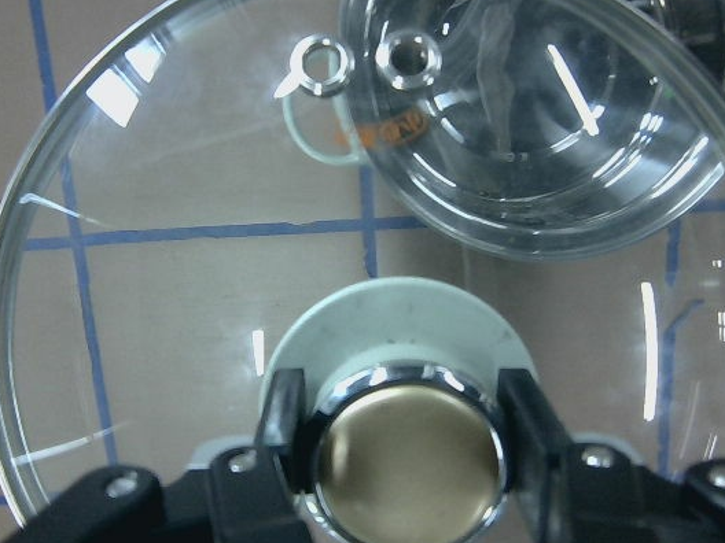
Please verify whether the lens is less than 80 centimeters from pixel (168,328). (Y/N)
Y.
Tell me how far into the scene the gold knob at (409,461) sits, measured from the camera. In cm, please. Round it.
Its depth is about 13 centimeters.
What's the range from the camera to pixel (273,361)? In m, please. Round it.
Pixel (273,361) sits about 0.15 meters away.
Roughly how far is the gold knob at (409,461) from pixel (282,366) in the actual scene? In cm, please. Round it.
Somewhere around 4 centimeters.
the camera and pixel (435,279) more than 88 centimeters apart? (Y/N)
N.
